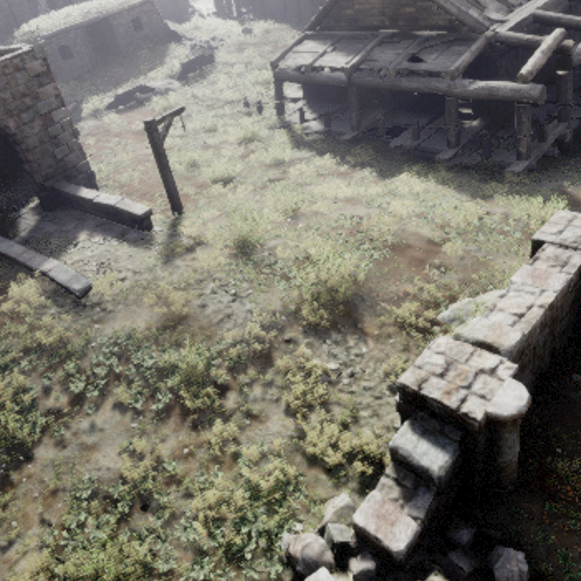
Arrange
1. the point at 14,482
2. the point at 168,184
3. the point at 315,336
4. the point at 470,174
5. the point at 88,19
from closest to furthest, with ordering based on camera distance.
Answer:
the point at 14,482 < the point at 315,336 < the point at 168,184 < the point at 470,174 < the point at 88,19

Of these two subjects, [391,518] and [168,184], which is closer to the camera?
[391,518]

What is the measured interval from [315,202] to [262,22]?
77.1 feet

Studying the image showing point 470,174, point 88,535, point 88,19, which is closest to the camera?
point 88,535

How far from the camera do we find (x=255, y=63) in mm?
29889

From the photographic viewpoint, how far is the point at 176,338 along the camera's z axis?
1198 cm

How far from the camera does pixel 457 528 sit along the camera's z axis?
849cm

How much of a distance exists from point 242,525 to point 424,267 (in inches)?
301

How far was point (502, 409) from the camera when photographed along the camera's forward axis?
8.11 m

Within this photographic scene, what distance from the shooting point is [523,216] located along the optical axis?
49.9 feet

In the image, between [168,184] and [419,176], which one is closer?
[168,184]

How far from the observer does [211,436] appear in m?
10.2

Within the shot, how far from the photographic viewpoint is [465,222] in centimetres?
1484

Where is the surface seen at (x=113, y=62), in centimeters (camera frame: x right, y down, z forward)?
(-1111, -1430, 3059)

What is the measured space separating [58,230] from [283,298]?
8.55 m

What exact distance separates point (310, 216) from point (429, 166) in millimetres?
5345

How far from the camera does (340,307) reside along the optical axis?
1261cm

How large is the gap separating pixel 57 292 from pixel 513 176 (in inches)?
551

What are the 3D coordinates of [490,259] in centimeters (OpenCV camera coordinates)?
(495, -88, 1397)

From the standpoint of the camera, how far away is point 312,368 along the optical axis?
37.7 feet

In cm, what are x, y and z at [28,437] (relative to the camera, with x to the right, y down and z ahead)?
(-516, 285, 1036)

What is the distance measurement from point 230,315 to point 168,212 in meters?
6.19

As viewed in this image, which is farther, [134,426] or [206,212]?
[206,212]
